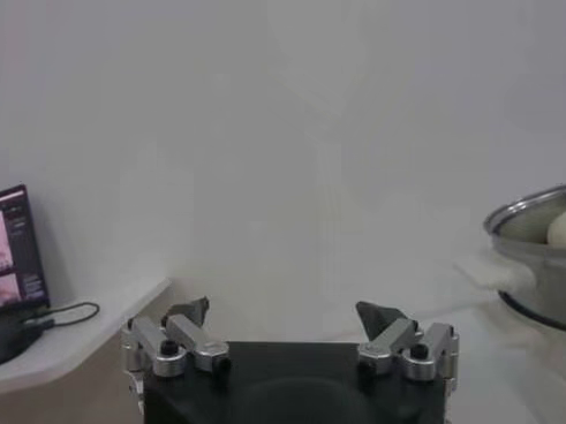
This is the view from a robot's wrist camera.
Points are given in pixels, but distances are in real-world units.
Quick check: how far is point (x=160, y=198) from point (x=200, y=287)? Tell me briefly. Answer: Roughly 19.1 centimeters in a straight line.
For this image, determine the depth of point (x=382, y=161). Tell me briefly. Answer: Close to 68.3 centimeters.
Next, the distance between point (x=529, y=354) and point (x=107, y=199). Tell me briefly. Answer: Roughly 71.4 centimeters.
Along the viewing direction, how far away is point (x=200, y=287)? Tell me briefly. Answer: 74.6 centimeters or so.
